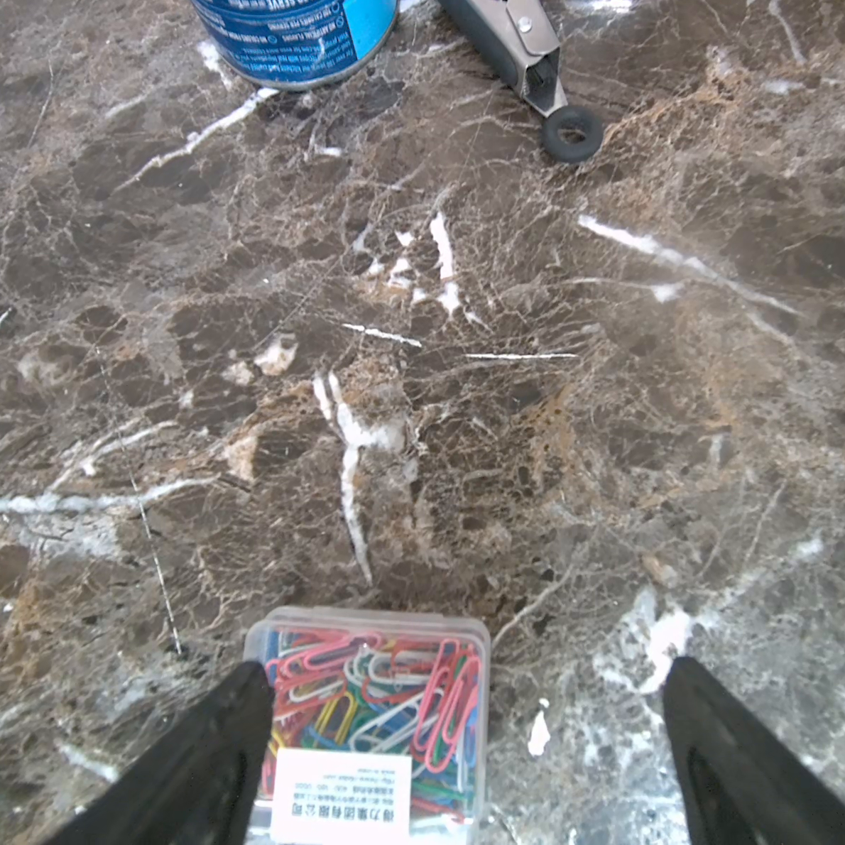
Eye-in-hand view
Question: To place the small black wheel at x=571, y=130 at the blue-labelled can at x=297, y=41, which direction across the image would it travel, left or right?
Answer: left

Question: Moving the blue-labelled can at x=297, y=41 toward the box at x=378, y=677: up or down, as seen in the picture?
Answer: down

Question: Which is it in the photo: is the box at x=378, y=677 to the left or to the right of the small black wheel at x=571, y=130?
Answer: left

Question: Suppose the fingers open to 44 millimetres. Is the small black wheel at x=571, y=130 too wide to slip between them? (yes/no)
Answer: no

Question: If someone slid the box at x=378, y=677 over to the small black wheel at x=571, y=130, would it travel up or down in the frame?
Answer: up

